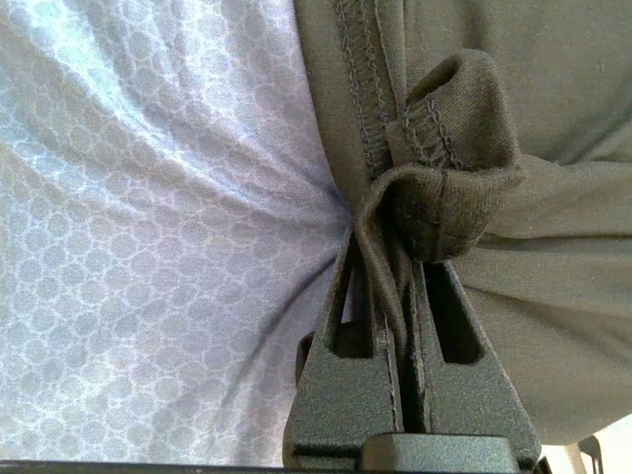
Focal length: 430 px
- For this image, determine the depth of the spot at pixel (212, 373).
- roughly 12.5 centimetres
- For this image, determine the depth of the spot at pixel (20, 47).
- roughly 11.1 centimetres
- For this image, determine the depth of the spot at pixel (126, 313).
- roughly 12.3 centimetres
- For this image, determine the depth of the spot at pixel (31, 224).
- roughly 12.1 centimetres
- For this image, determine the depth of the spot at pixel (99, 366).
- roughly 12.4 centimetres
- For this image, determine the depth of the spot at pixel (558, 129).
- roughly 15.4 centimetres
